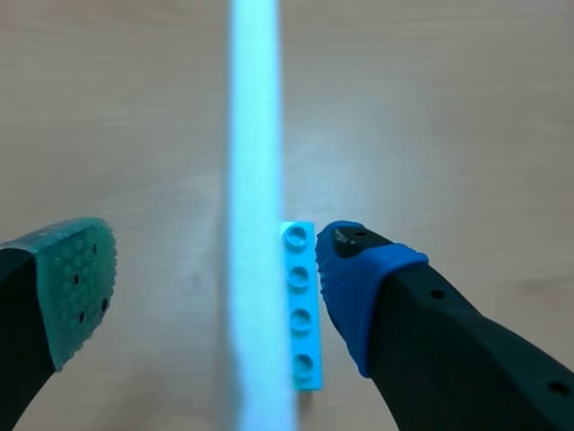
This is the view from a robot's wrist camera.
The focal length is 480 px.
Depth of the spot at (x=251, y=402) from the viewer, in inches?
7.7 in

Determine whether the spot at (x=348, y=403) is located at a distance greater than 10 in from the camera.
nope

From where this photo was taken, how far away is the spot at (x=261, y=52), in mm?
267 mm

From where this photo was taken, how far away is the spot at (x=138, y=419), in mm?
184 mm

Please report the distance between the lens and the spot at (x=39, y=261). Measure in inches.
4.1 in

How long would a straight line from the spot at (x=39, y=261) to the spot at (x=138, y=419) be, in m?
0.108 m

